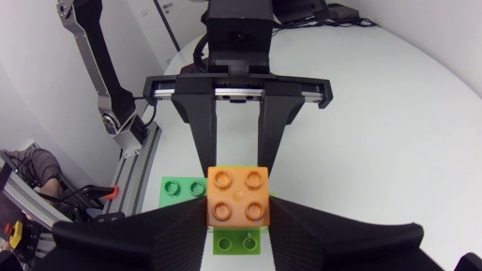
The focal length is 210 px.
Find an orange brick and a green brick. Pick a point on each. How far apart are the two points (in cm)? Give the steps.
Orange brick: at (237, 184), depth: about 11.2 cm
Green brick: at (181, 188), depth: about 13.0 cm
Gap across the image: about 3.7 cm
Depth gap = 13.0 - 11.2 = 1.8 cm
Straight-line distance = sqrt(gap across the image^2 + depth gap^2) = sqrt(3.7^2 + 1.8^2) = 4.1 cm
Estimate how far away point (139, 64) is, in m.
2.160
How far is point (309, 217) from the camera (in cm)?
6.4
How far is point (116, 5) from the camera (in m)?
1.784
